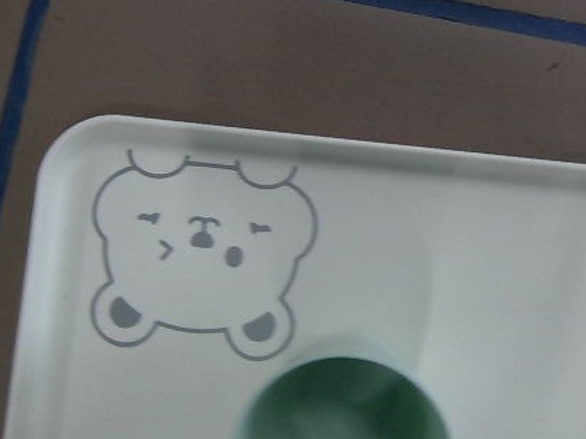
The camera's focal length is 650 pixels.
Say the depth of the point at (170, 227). 30.7 centimeters
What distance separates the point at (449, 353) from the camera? 29.8 centimeters
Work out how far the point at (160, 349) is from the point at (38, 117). 12.1 centimeters
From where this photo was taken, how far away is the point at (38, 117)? 31.3 centimeters
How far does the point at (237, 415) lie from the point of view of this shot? 30.8 centimeters
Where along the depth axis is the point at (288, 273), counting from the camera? 30.3 centimeters
